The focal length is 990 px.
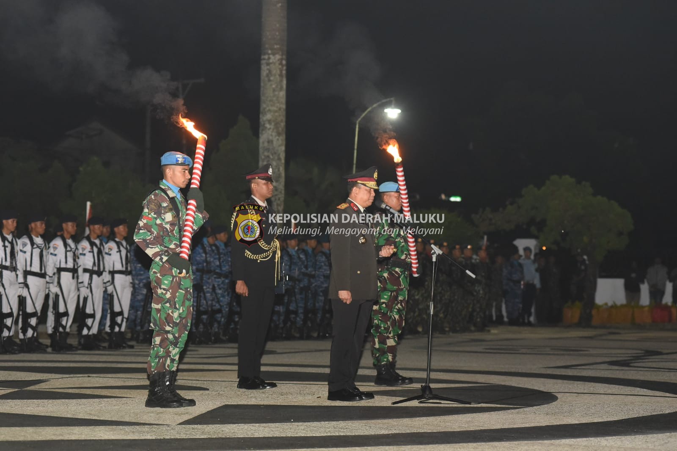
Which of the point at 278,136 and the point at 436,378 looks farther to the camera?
the point at 278,136

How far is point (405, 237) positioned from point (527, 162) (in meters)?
61.4

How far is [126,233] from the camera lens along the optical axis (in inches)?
628

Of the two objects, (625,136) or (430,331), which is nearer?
(430,331)

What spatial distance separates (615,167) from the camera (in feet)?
210

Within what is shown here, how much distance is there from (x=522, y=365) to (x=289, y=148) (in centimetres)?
5252

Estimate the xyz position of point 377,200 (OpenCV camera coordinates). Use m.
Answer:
(0.43, -0.27, 10.91)

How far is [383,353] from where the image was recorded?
1021 cm

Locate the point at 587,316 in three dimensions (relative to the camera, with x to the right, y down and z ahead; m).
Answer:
(6.31, 2.31, 25.05)

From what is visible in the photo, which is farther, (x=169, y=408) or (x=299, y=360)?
(x=299, y=360)

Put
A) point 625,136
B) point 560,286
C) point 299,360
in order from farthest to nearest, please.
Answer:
point 625,136 > point 560,286 > point 299,360

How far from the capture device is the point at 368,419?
24.5ft

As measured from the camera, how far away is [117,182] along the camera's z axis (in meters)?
64.5

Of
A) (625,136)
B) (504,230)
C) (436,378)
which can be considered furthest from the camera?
(625,136)

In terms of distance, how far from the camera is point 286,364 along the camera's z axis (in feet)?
41.0

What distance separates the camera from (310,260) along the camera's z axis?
19.6 m

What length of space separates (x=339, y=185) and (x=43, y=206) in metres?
25.7

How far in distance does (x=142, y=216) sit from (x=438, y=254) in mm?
2770

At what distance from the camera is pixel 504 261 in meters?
26.6

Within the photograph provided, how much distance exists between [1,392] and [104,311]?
25.0 feet

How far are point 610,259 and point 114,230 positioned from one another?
80.6 ft

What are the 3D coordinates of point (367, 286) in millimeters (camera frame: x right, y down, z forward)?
(268, 558, 9008)

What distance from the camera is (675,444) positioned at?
6418 mm
